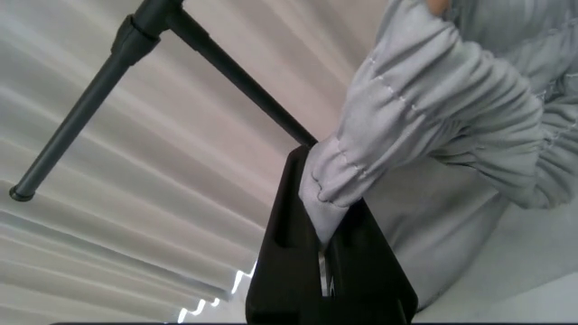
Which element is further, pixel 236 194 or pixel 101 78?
pixel 236 194

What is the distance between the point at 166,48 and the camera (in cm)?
96.3

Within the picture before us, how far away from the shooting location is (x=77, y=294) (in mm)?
1696

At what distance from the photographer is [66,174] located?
121.6 cm

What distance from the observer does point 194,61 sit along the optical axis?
101.9cm

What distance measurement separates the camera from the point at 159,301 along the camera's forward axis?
1858 mm

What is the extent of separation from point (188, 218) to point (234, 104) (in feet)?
2.14

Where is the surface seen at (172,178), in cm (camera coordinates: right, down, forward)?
(-49.5, 6.9, 129.1)

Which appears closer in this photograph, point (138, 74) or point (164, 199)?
point (138, 74)

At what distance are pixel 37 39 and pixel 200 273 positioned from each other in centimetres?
136.4

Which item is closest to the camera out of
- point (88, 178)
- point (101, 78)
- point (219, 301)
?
point (101, 78)

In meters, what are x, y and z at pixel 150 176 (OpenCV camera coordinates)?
(-0.589, 0.060, 1.277)

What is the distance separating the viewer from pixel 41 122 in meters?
1.07

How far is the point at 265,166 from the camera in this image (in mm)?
1361

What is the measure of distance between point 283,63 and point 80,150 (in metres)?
0.87

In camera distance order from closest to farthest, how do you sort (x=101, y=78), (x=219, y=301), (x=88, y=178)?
(x=101, y=78)
(x=88, y=178)
(x=219, y=301)

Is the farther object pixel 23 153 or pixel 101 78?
pixel 23 153

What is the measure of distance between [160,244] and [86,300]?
69.1 centimetres

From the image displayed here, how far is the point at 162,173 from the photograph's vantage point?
4.162ft

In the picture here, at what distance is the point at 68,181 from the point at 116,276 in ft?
2.28

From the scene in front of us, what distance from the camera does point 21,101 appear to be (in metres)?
1.01

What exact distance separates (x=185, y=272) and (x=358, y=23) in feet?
5.14

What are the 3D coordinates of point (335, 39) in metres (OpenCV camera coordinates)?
(0.179, -0.441, 1.043)
